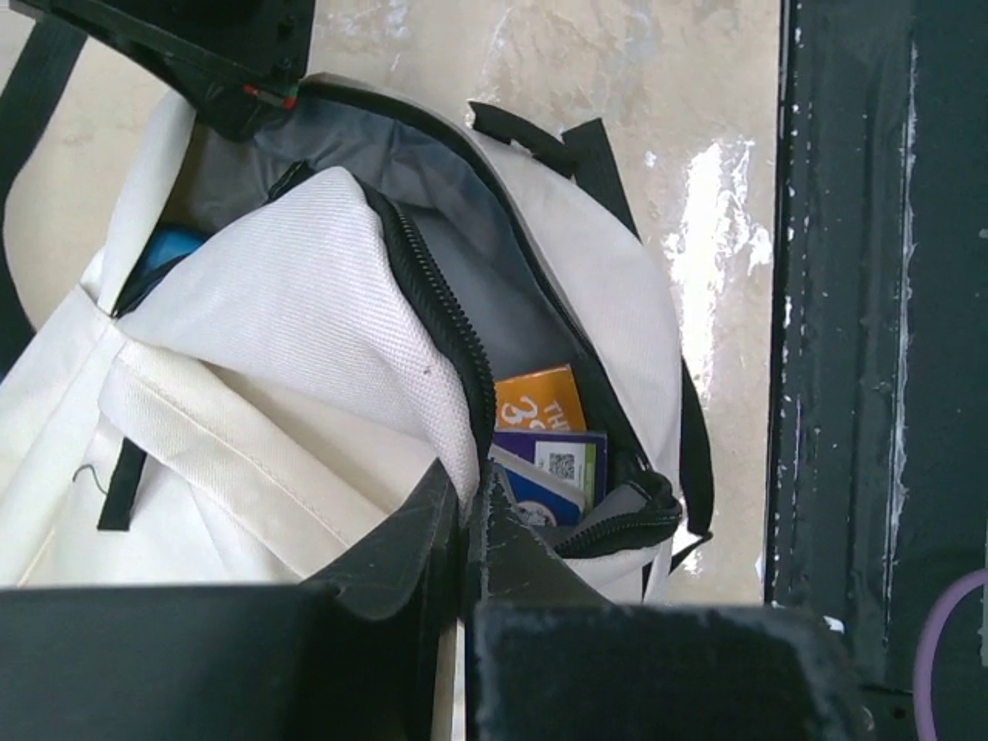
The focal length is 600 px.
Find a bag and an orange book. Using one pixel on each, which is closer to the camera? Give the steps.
Bag: pixel (395, 224), depth ≈ 13.0 cm
Orange book: pixel (541, 400), depth ≈ 29.3 cm
Depths: 13.0 < 29.3
Closer to the camera: bag
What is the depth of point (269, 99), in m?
0.245
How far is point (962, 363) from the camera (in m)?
0.323
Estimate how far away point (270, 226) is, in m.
0.152
